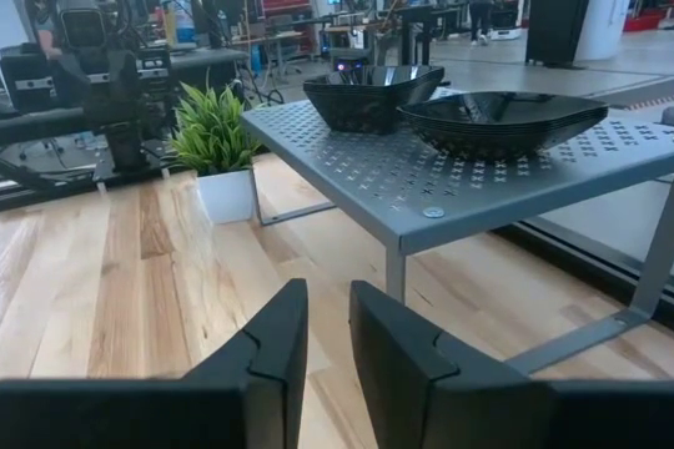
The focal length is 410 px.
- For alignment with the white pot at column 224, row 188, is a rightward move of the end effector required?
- No
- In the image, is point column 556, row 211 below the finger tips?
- No.
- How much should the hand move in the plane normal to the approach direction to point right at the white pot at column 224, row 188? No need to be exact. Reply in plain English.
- It's 9 centimeters left and 7 centimeters down in the gripper's frame.
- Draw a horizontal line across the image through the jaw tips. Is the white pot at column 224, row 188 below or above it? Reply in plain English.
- The white pot at column 224, row 188 appears above the jaw tips in the image.
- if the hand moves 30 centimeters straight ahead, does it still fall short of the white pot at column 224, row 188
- Yes
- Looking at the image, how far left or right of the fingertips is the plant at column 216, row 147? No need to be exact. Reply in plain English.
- Around 10 centimeters left.
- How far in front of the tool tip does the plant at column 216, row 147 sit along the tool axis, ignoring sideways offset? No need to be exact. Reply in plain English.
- Something like 38 centimeters.
